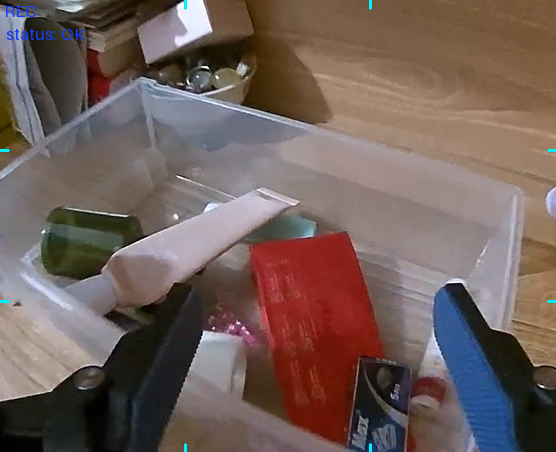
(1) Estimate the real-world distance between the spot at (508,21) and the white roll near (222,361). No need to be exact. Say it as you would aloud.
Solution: twenty-nine centimetres
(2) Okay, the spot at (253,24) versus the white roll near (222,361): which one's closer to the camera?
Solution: the white roll near (222,361)
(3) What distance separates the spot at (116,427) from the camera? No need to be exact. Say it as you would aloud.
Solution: seven centimetres
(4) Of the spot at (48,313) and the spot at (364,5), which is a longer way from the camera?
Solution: the spot at (364,5)
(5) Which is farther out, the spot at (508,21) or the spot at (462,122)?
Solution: the spot at (462,122)
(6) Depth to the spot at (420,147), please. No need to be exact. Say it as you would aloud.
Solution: thirty-six centimetres
